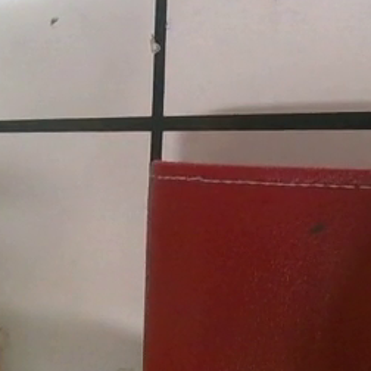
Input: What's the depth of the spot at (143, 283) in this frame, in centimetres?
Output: About 16 cm.
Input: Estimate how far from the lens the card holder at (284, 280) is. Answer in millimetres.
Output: About 107 mm.
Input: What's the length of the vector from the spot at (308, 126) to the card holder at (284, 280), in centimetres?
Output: About 4 cm.
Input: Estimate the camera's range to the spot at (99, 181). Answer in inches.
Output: About 7 in.
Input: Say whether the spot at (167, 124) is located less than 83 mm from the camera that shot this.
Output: No.
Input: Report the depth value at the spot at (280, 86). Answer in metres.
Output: About 0.14 m.
